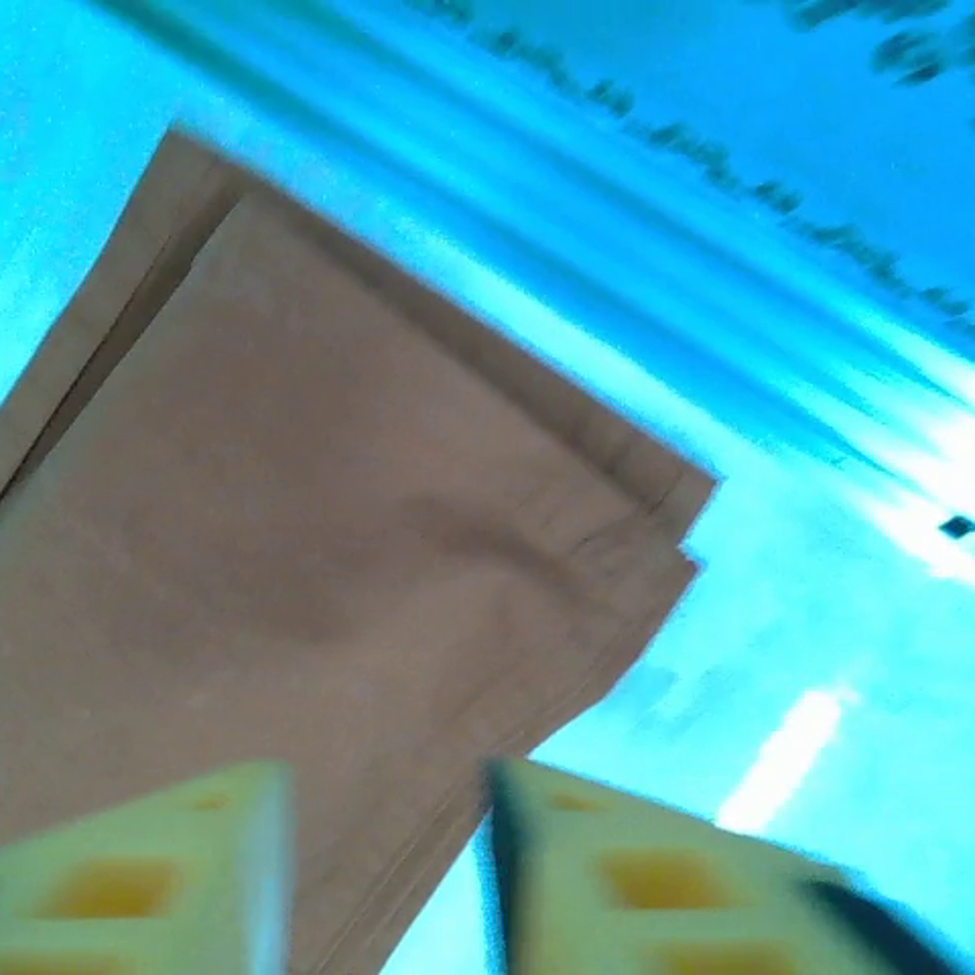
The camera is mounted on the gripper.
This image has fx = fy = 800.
Operator: right of the claw: the cuffs at pixel (x=630, y=508)?
Robot: yes
Operator: remaining fingertip advance to the cuffs at pixel (x=630, y=508), in cm?
Robot: about 11.9 cm
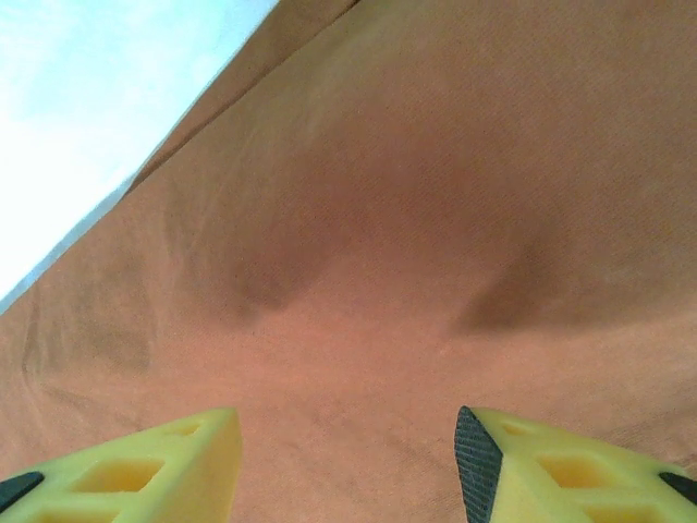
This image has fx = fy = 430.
Operator: right of the claw: the cloth at pixel (x=436, y=218)?
Robot: yes
Operator: remaining fingertip advance to the cloth at pixel (x=436, y=218), in cm?
Robot: about 5.0 cm
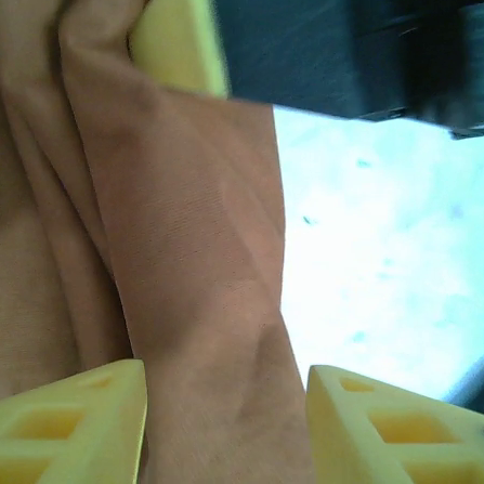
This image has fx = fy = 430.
Operator: right of the claw: the pants at pixel (x=178, y=235)?
Robot: no
Operator: remaining fingertip advance to the pants at pixel (x=178, y=235), in cm?
Robot: about 4.3 cm
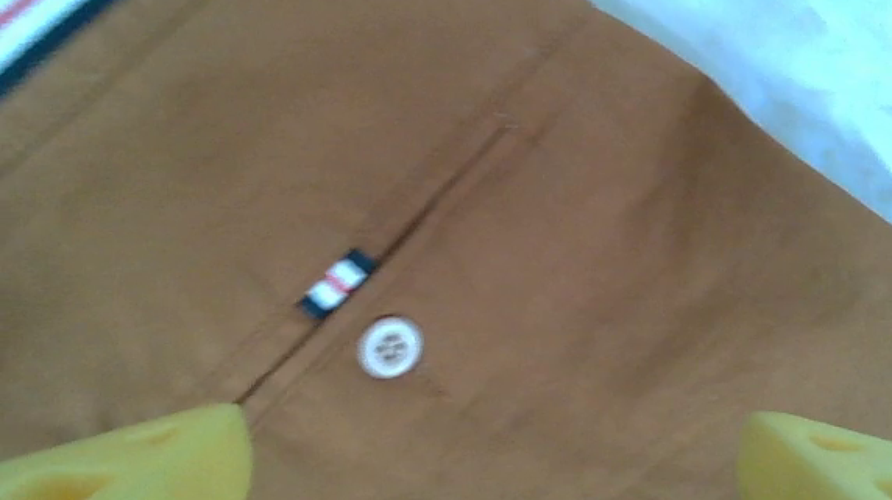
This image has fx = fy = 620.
Operator: right of the claw: the small pale button?
Robot: no
Operator: remaining fingertip advance to the small pale button, in cm?
Robot: about 5.1 cm
